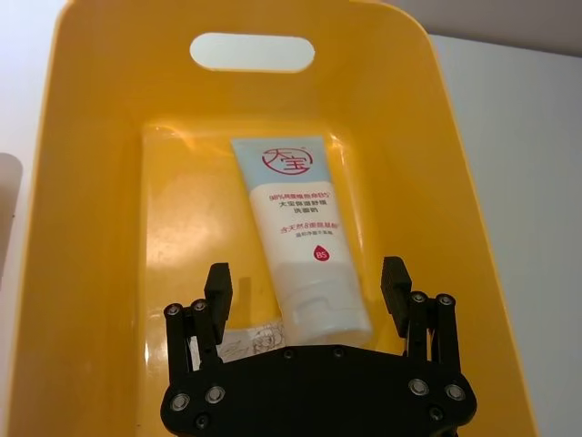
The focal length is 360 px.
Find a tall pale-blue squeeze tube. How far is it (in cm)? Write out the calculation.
Position in the image: (285, 172)
Opposite edges: (265, 250), (342, 230)
Span in pixels = sqrt((342 - 265)**2 + (250 - 230)**2) = 80 px
True span ~ 5.8 cm
Distance from the camera = focal length * true span / span in pixels = 360 * 5.8 / 80 = 26.1 cm
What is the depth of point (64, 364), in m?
0.152
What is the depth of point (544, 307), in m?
0.296
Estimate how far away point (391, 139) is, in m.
0.254
